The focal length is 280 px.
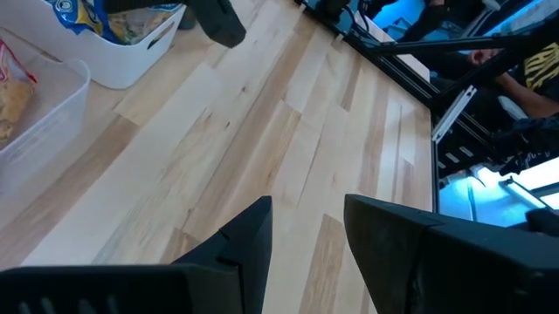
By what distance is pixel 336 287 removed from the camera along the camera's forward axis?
0.368 m

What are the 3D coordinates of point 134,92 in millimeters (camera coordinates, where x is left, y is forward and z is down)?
(182, 344, -82)

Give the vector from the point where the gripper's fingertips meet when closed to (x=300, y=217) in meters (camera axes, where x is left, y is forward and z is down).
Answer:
(-0.014, 0.279, 0.060)

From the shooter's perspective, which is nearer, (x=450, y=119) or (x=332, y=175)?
(x=332, y=175)

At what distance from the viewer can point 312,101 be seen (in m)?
0.512

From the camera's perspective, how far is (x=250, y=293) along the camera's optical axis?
0.067 m

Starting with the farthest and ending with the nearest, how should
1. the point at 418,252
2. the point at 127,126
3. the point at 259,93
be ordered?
1. the point at 259,93
2. the point at 127,126
3. the point at 418,252

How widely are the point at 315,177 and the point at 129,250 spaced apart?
0.264 m

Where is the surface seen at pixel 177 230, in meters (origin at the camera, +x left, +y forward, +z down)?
(0.112, 0.301, 0.076)

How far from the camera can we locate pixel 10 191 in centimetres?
24.5

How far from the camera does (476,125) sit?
790mm

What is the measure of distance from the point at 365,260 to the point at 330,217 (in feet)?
1.103

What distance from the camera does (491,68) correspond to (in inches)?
24.52

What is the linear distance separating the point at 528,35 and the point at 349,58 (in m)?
0.346

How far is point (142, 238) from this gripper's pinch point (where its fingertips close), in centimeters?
23.5

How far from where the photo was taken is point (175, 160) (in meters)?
0.334

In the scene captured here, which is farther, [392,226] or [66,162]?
[66,162]

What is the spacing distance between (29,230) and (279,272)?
24.7 cm

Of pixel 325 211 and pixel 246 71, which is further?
pixel 246 71

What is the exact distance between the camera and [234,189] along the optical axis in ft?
1.167

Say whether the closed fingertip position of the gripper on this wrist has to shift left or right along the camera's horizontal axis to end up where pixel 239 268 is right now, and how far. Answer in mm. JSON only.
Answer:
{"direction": "left", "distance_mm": 19}

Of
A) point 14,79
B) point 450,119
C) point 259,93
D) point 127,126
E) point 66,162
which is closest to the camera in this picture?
point 14,79

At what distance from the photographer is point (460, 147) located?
2.578 feet

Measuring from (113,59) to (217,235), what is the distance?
0.295m

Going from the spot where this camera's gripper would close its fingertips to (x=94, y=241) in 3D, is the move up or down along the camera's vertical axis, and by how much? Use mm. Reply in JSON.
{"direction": "down", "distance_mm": 57}

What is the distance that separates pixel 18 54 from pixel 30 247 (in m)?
0.207

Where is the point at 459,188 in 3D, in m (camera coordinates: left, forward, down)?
(-1.550, 2.451, 0.254)
